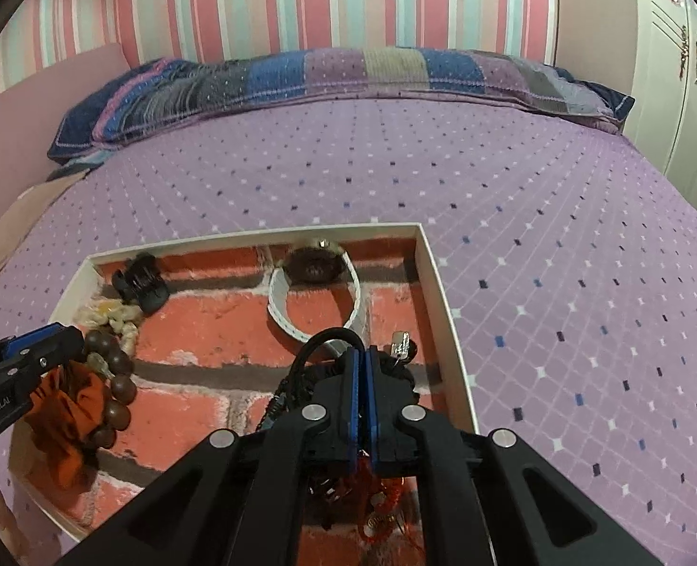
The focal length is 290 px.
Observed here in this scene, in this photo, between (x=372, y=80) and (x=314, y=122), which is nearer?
(x=314, y=122)

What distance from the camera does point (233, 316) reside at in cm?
19.9

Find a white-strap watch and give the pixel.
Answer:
(315, 290)

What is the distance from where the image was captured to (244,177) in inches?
13.77

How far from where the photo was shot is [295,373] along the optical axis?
14.1cm

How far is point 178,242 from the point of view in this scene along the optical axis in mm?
215

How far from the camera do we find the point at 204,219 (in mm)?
289

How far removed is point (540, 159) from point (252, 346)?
49.1 cm

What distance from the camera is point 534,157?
1.248ft

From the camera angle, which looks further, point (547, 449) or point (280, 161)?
point (280, 161)

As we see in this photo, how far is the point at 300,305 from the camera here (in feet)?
0.67

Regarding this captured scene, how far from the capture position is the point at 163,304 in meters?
0.21

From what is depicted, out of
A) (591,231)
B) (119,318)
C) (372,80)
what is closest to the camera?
(119,318)

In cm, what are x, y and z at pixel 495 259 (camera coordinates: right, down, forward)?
(12.4, -2.0, 22.5)

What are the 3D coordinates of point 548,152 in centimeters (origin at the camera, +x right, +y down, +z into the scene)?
(36.2, -23.9, 40.3)

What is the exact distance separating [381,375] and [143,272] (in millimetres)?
203

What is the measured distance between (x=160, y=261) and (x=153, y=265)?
2.5 cm

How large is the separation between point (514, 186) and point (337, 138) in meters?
0.28
